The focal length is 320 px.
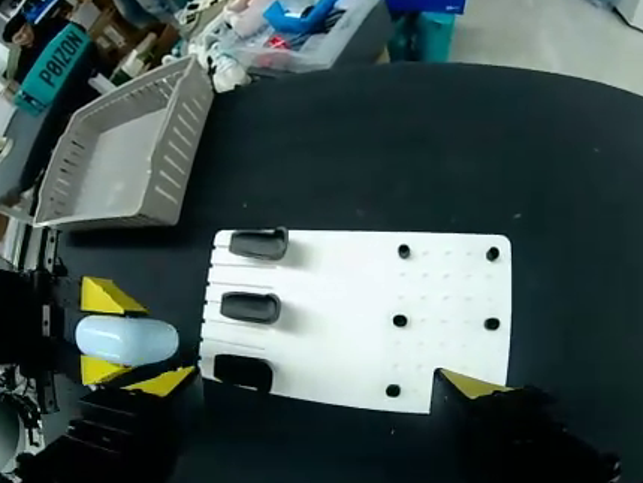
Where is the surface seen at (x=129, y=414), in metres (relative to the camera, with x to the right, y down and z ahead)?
(-0.048, 0.043, 0.059)

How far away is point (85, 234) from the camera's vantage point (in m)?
0.436

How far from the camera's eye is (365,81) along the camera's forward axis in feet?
1.162

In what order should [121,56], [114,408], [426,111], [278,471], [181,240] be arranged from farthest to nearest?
[121,56] > [181,240] > [426,111] > [278,471] > [114,408]

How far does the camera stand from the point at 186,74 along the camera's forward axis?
1.131 ft

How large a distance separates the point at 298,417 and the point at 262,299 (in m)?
0.119

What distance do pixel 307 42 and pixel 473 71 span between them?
1.256ft

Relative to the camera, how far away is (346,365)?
260 millimetres

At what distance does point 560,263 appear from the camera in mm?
237

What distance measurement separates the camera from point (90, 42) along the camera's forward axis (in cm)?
85.6

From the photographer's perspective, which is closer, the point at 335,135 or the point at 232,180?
the point at 335,135

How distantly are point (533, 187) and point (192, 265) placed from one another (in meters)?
0.381

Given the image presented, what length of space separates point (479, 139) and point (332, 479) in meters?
0.373

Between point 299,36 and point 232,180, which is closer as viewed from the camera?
point 232,180

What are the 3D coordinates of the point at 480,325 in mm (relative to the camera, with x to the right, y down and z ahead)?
(136, 70, 237)

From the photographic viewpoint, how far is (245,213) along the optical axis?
1.127 ft

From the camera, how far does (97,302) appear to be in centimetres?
13.6

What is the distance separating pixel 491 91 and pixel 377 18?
0.448 metres

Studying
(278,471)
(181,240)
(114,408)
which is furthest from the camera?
(181,240)

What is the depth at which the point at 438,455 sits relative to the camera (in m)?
0.219

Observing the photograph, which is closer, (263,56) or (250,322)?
(250,322)

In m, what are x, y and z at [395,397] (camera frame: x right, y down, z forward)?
(0.062, 0.127, 0.232)

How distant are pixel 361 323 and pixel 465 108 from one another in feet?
0.855
